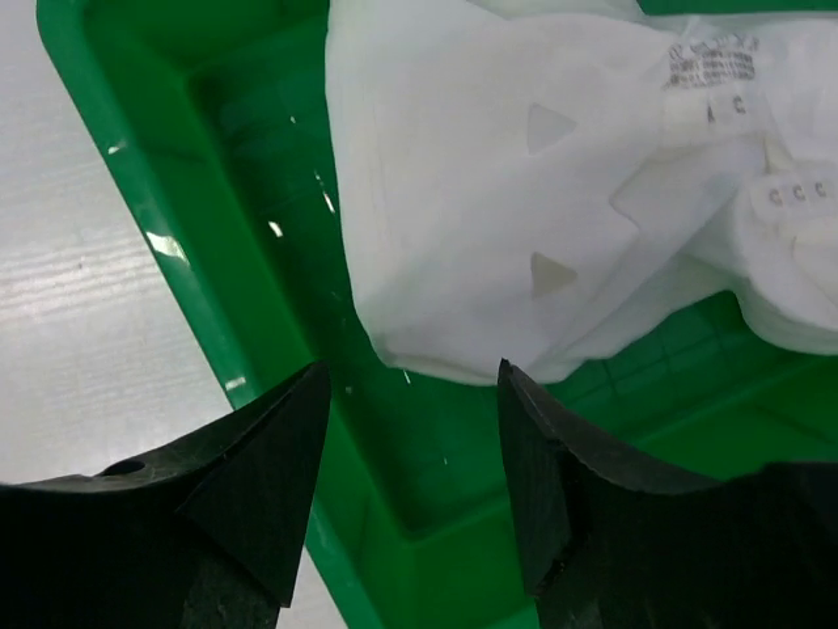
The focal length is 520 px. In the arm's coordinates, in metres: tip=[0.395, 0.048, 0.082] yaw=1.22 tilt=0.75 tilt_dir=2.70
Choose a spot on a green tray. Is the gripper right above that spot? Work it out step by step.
Green tray: at (199, 98)
Where the gripper would land: (407, 353)
Gap right in the image ≈ -0.076 m
Gap up in the image ≈ 0.092 m
Image right, in the arm's axes = (cos(yaw), sin(yaw)) = (cos(1.22), sin(1.22)) = (0.344, 0.939)
Image up, in the arm's axes = (-sin(yaw), cos(yaw)) = (-0.939, 0.344)
Move = gap right × image right + gap up × image up = -0.076 × (0.344, 0.939) + 0.092 × (-0.939, 0.344) = (-0.113, -0.040) m
Target = tip + move = (0.395, 0.048) + (-0.113, -0.040) = (0.282, 0.008) m
Length of the move = √((-0.113)² + (-0.040)²) = 0.120 m
Lined up (within 0.02 m)? 0.120 ≥ 0.02, so no
